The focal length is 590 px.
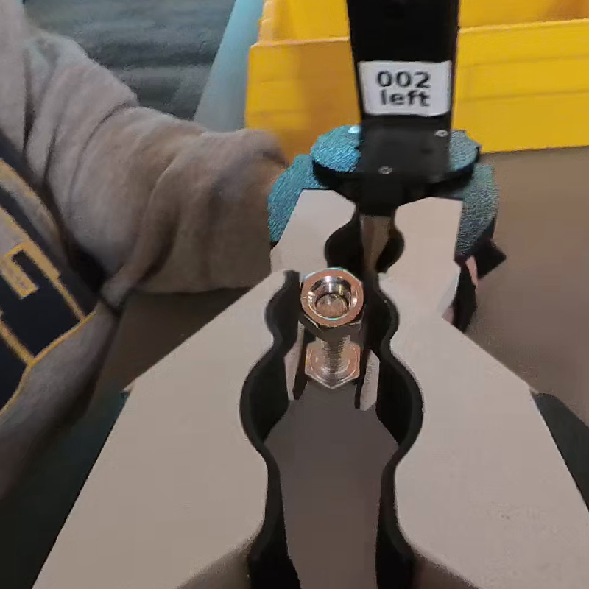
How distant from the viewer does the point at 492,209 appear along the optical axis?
0.747 feet

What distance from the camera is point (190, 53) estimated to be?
1.953 metres

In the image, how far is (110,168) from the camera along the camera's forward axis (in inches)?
14.96

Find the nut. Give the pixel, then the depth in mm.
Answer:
[330,299], 150 mm

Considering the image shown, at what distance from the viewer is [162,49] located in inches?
78.22

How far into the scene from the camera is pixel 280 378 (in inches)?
4.16

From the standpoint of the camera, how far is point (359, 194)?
255 mm

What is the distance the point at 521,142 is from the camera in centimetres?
43.0
